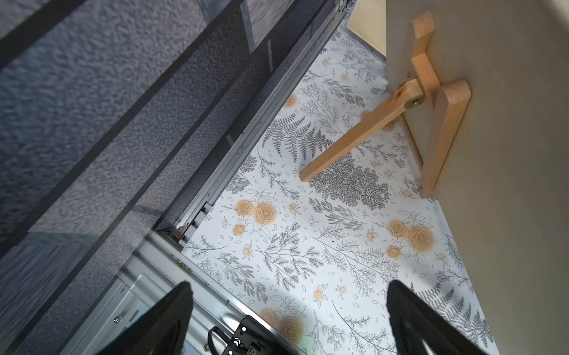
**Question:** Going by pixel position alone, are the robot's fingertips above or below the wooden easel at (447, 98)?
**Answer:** The robot's fingertips appear below the wooden easel at (447, 98) in the picture.

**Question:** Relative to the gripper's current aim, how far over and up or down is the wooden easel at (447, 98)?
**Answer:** Approximately 12.3 centimetres to the right and 6.9 centimetres up.

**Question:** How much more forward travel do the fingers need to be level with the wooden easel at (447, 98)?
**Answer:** Still 10.0 centimetres.

